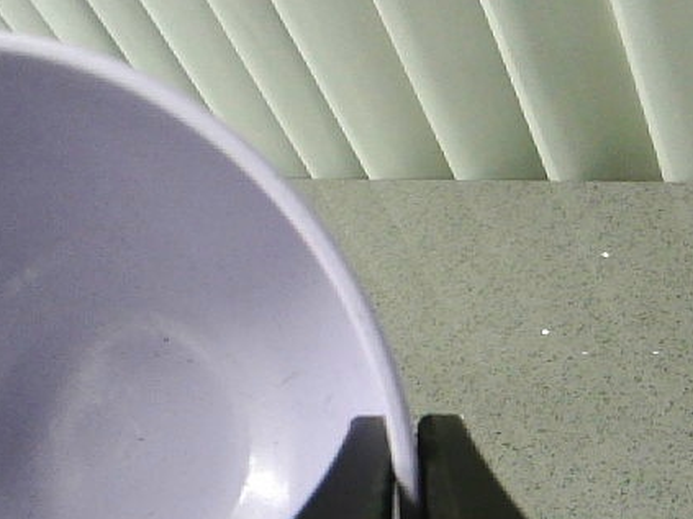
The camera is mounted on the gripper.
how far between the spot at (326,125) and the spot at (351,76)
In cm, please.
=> 13.1 cm
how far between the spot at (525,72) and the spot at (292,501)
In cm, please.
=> 66.9 cm
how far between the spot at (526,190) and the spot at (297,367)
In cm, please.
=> 74.5 cm
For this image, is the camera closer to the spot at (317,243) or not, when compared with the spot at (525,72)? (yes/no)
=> yes
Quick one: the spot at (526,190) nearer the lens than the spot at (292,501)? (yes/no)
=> no
